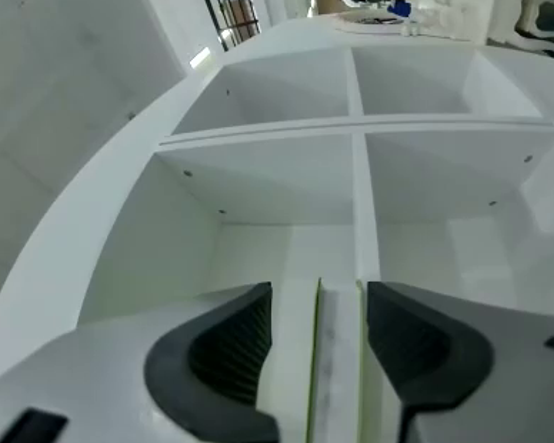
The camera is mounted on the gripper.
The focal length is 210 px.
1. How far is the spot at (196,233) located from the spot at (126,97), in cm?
521.7 cm
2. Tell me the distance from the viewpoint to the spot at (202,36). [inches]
150.7 in
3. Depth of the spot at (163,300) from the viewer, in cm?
35.4 cm
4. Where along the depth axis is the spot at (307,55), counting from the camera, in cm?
38.1 cm
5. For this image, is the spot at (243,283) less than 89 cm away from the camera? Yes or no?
yes
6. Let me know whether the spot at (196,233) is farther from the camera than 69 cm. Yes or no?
no
